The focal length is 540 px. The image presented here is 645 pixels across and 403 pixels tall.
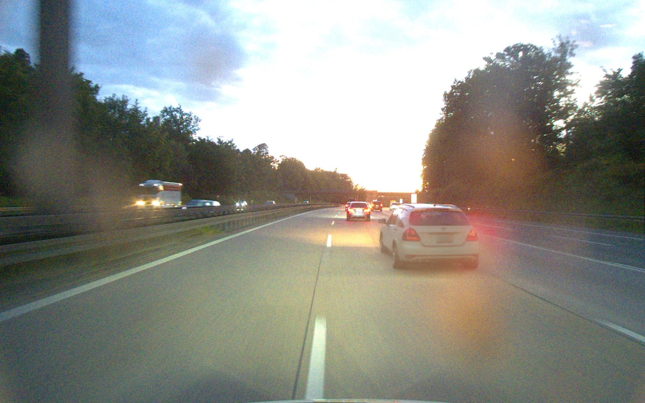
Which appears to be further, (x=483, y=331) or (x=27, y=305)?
(x=27, y=305)

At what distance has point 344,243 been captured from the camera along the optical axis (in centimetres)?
1917

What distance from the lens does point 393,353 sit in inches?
212

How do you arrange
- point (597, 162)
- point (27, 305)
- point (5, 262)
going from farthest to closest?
point (597, 162)
point (5, 262)
point (27, 305)

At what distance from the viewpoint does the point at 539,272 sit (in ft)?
38.8

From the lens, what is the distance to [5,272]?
29.6 feet

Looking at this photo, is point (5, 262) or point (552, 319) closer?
point (552, 319)

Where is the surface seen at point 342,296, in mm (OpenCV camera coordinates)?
(229, 1487, 8648)

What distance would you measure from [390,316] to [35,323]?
440cm

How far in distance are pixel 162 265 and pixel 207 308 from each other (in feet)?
17.5

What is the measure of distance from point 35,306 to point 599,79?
8204 cm

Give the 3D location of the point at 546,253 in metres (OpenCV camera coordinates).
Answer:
(6.58, 1.58, 16.29)

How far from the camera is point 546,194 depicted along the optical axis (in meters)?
58.5

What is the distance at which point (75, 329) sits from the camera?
6.28 m

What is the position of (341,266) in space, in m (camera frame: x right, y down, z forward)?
(0.31, 1.51, 12.58)

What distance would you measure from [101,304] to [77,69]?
6.84m

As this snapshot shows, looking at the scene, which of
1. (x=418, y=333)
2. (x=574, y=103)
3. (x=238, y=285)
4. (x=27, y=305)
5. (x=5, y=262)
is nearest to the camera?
(x=418, y=333)

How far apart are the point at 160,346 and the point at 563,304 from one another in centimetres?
585

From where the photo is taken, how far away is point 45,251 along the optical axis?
9630mm

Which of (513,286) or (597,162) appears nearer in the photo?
(513,286)

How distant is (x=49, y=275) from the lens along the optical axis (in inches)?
400

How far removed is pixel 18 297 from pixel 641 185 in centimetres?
4429

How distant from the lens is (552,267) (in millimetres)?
12618
